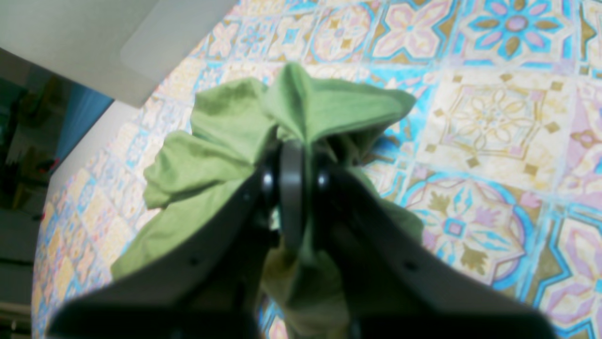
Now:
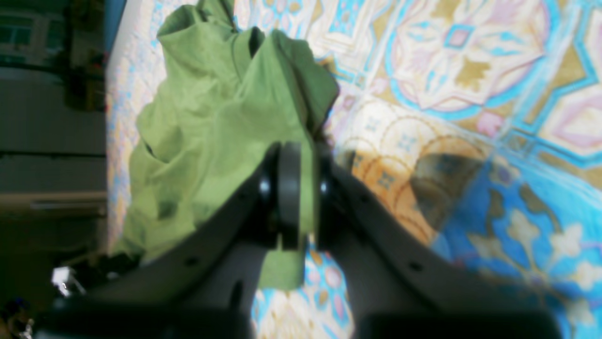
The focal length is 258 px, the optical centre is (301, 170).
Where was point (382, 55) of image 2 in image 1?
hidden
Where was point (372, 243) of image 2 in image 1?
on the gripper
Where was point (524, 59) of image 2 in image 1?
[511, 255]
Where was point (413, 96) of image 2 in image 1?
hidden
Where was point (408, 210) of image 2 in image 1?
out of view
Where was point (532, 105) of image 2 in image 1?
[527, 291]
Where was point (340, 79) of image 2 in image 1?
hidden
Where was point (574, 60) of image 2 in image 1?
[551, 259]
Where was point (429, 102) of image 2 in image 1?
hidden
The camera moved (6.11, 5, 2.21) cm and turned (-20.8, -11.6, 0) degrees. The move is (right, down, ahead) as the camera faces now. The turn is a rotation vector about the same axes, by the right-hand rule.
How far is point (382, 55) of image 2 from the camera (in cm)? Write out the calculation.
Match in image 1: hidden, so can't triangulate
Depth ≈ 17.0 cm
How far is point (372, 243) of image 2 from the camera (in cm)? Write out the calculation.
Match in image 1: it moves with the camera, so can't triangulate
Depth ≈ 6.7 cm
